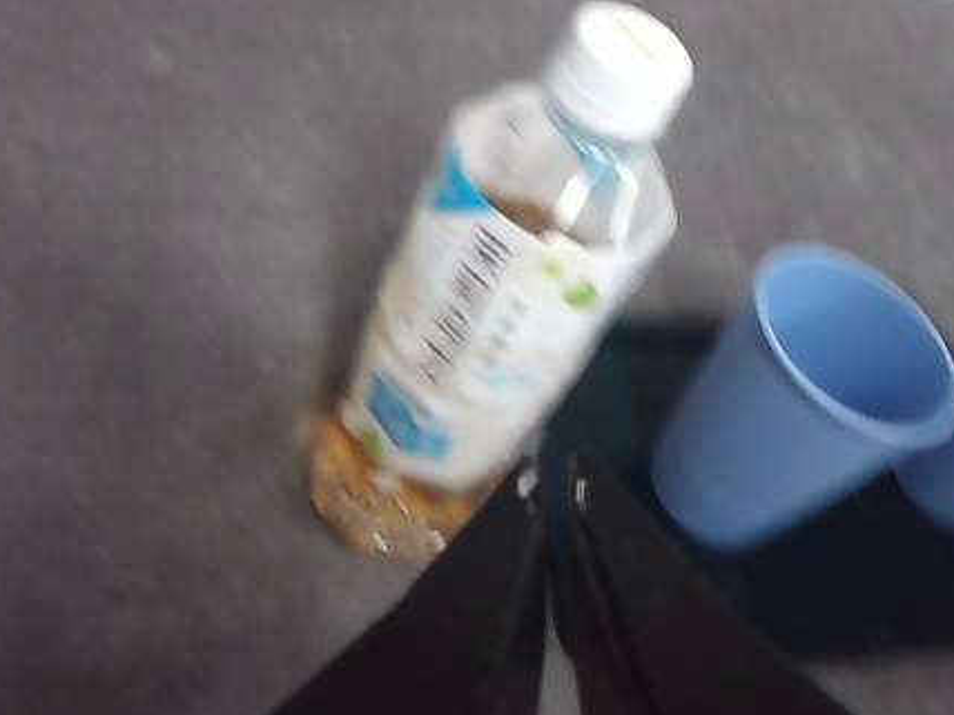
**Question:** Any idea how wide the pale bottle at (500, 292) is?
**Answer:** About 65 millimeters across.

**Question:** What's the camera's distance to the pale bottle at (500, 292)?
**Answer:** 264 millimeters or so.

